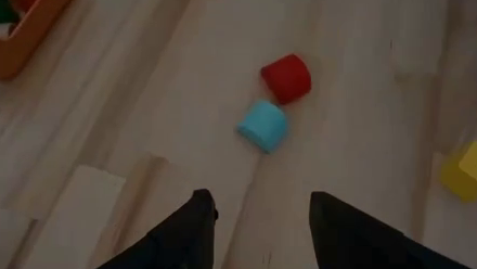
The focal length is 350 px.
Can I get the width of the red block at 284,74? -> around 1.4 inches
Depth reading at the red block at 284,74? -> around 11.6 inches
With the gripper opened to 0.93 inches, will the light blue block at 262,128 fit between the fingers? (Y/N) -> N
